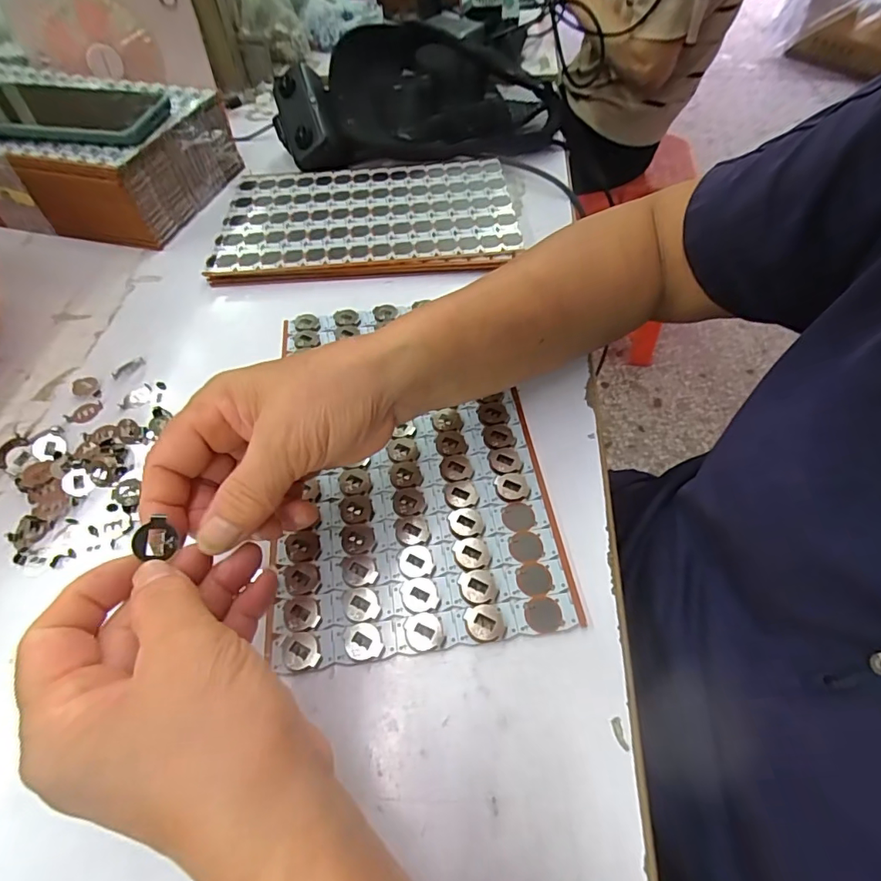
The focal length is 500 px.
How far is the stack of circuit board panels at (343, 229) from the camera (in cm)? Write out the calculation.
Edge pixels: (213, 243), (519, 224)
Actual span ~ 27.5 cm
Span in the image = sqrt((519 - 213)**2 + (243 - 224)**2) = 307 px
Depth = focal length * actual span / span in the image = 500 * 27.5 / 307 = 44.8 cm
